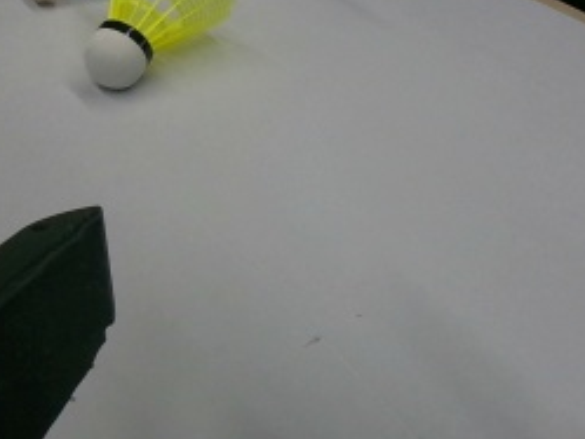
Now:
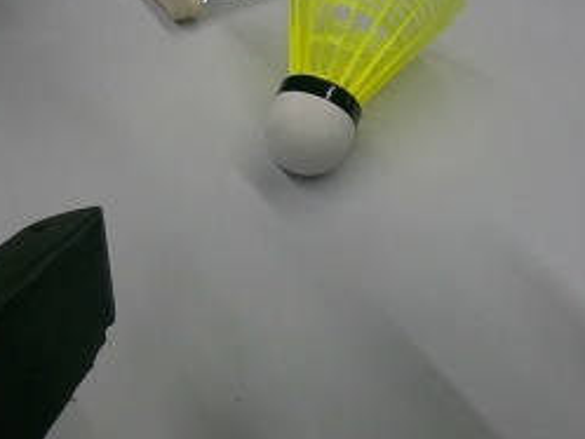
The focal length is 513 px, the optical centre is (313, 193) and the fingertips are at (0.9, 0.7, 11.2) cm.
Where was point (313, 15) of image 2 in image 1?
out of view
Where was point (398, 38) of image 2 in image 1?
[178, 7]
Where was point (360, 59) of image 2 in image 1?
[151, 15]
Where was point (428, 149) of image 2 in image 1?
[204, 85]
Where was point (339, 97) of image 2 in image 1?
[136, 37]
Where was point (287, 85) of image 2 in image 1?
[103, 25]
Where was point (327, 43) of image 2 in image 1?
[130, 3]
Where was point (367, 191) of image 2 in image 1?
[155, 102]
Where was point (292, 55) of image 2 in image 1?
[109, 10]
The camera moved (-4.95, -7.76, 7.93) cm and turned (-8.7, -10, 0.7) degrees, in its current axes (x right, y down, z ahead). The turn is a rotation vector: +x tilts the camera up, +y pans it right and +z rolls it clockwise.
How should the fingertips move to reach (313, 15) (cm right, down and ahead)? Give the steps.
Same point in image 1: out of view, so can't triangulate
Estimated depth ~ 15.3 cm
Right of the camera = (x - centre x) * depth / focal length = (313 - 313) * 15.3 / 513 = 0.0 cm
Down from the camera = (y - centre y) * depth / focal length = (15 - 193) * 15.3 / 513 = -5.3 cm
From the fingertips = (right, down, depth) - fingertips = (0.0, -5.3, 15.3) - (0.9, 0.7, 11.2) = (-0.9, -6.0, 4.1) cm
Is that point where the fingertips would close? no
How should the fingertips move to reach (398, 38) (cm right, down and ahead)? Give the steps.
Same point in image 1: (178, 7)
Lens distortion: small
With the camera's turn undone = (178, 7) rotated by (8.7, 10, -0.7) degrees = (262, -78)
Shift in x = 262 - 398 = -136 px
Pixels from centre = 262 - 313 = -51 px
Depth = (focal length * move right - pixels from centre * move ahead) / shift = (513 * (-4.95) - (-51) * 7.93) / (-136) = (-2539.35 - (-404.43)) / (-136) = -2134.92 / (-136) = 15.7 cm
Right of the camera = (x - centre x) * depth / focal length = (398 - 313) * 15.7 / 513 = 2.6 cm
Down from the camera = (y - centre y) * depth / focal length = (38 - 193) * 15.7 / 513 = -4.7 cm
From the fingertips = (right, down, depth) - fingertips = (2.6, -4.7, 15.7) - (0.9, 0.7, 11.2) = (1.7, -5.4, 4.5) cm
Is that point where the fingertips would close? no
